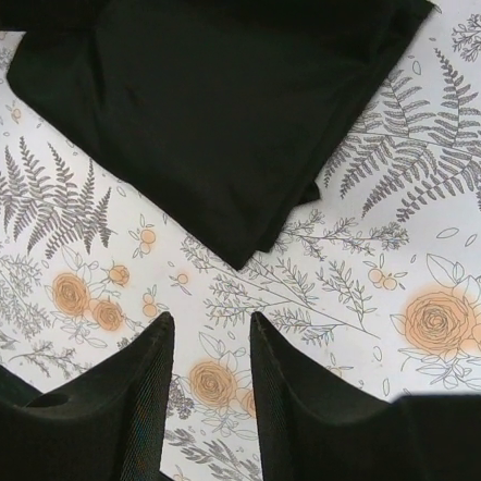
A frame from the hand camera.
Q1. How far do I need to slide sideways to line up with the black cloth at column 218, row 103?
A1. 0.003 m to the right.

